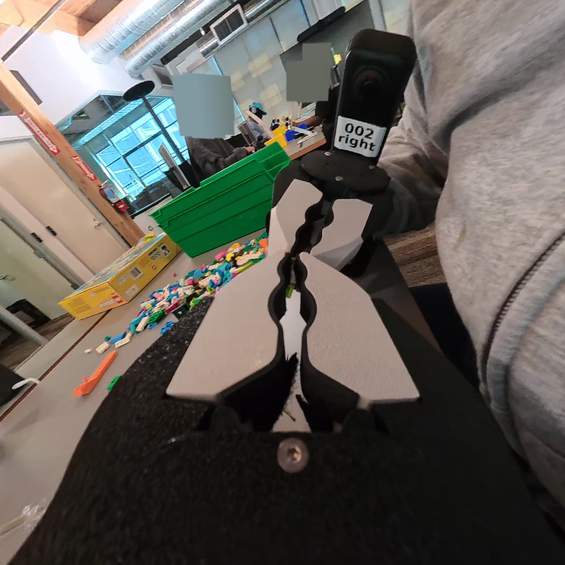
> Is the orange brick separator at (96, 375) out past 17cm from the camera? (yes/no)
Yes
> Is the point at (383, 382) out past 9cm from the camera? (yes/no)
No
> Is the grey-sleeved person at (517, 199) out past 20cm from the camera? (yes/no)
No
> Is the yellow set box at (121, 279) out past 30cm from the camera? (yes/no)
Yes
> Is the grey table at (47, 434) out past 60cm from the camera? (yes/no)
No
> Is the point at (45, 5) out past 200cm from the camera? (yes/no)
Yes
> Of the point at (15, 117) and the point at (213, 240), which lies nearer to the camera?
The point at (213, 240)
> Let me know whether the point at (469, 219) is farther from the camera than 8cm. (yes/no)
Yes
